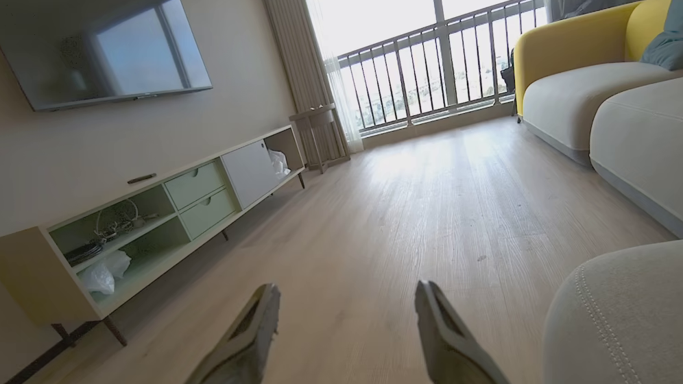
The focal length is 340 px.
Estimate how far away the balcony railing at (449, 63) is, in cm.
287.3
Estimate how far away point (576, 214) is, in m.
1.145
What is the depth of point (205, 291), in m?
1.447
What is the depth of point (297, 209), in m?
2.156
